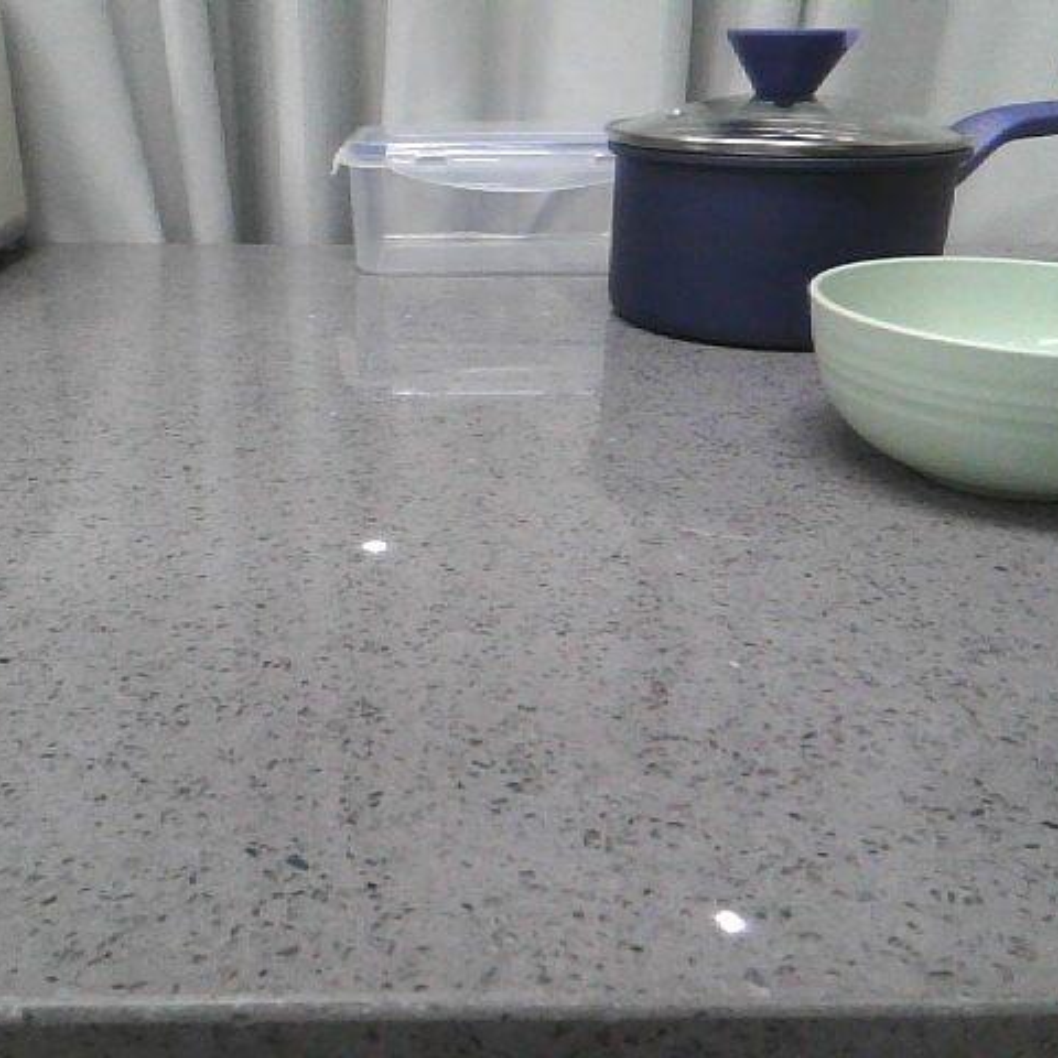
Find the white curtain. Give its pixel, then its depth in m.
(148, 122), 0.788 m
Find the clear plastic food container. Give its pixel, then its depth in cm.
(382, 164), 61.9 cm
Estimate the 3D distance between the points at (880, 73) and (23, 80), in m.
0.568
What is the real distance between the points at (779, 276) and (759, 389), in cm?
5.1
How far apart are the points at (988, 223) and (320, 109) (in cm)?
48.1
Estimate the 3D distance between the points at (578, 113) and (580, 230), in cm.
7.7
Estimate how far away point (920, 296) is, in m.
0.407
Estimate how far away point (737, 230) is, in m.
0.480
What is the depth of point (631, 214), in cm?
52.1
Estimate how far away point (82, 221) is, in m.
0.743
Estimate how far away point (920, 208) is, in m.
0.484
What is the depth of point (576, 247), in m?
0.766
